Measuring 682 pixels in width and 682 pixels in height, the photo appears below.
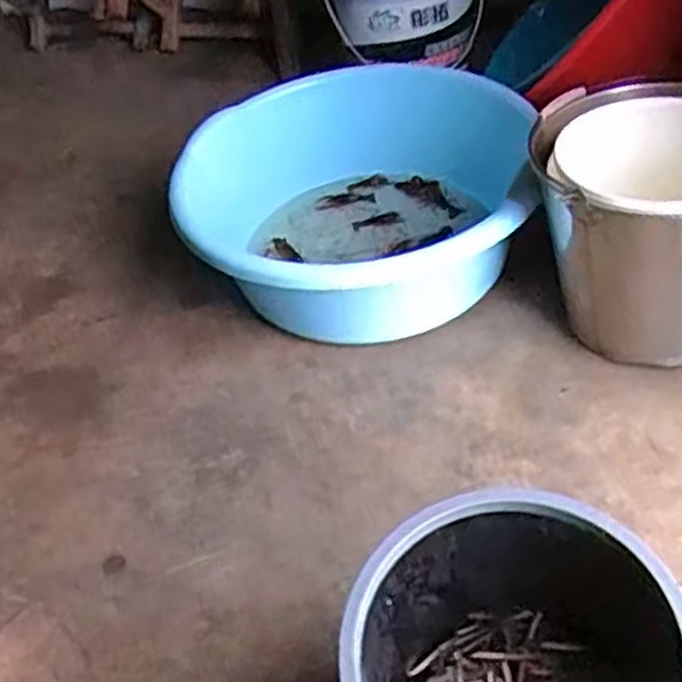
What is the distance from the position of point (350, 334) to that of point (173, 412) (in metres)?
0.270

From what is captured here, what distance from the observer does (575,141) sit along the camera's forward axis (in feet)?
3.487

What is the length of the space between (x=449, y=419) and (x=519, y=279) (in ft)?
0.887

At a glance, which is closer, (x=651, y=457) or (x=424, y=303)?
(x=651, y=457)

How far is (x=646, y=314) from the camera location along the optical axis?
1013mm

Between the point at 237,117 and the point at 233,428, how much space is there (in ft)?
1.683

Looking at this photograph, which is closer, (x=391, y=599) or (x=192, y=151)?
(x=391, y=599)

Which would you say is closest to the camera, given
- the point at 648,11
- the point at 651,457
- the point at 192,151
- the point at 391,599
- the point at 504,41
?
the point at 391,599

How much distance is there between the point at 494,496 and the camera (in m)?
0.688

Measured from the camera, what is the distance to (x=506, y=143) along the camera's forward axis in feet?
4.577

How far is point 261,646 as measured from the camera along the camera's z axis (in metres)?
0.918

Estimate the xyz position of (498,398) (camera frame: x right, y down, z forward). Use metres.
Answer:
(0.213, 0.076, 1.094)

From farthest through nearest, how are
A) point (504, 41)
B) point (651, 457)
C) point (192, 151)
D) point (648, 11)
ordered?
1. point (504, 41)
2. point (192, 151)
3. point (648, 11)
4. point (651, 457)

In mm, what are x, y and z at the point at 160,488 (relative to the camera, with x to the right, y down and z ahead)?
(-230, 187, 1056)

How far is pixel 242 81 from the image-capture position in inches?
74.10

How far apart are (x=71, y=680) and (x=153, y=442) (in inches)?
11.98

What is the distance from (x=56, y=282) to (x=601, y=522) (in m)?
1.060

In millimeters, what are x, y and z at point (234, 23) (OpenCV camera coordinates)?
(-237, -708, 1776)

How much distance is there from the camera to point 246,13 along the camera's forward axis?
5.750 ft

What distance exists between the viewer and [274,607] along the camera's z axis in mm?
945

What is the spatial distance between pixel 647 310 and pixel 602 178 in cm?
19.6

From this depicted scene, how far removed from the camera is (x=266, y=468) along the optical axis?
1.066m

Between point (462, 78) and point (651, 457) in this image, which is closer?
point (651, 457)
